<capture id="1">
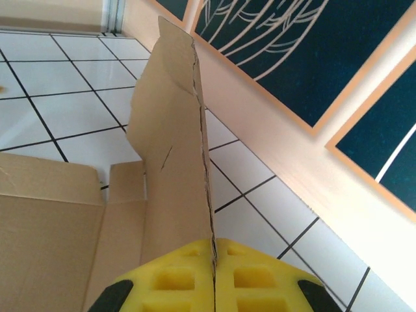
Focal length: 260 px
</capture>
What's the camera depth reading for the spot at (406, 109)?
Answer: 31.0 centimeters
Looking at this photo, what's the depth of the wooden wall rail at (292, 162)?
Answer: 43.7 centimeters
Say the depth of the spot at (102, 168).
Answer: 34.2 centimeters
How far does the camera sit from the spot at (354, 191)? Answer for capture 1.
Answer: 37.8 centimeters
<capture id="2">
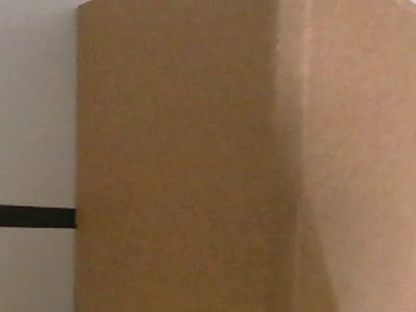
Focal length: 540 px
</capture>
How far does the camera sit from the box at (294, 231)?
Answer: 7.4 centimeters
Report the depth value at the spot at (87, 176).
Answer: 10.3 centimeters
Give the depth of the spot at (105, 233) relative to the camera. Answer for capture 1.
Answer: 27.6 centimeters
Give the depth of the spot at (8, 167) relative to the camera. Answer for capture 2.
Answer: 9.5 centimeters
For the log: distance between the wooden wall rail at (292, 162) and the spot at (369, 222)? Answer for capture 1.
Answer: 14.2 centimeters
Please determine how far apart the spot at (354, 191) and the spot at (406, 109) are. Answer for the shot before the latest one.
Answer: 13.0 centimeters
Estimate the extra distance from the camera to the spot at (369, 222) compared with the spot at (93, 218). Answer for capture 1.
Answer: 9.1 centimeters
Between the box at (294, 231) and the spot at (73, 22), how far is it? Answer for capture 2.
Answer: 6.1 centimeters
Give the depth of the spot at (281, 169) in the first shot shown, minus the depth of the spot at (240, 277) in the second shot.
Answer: 38.0 centimeters
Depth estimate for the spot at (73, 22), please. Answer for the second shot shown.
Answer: 10.6 centimeters
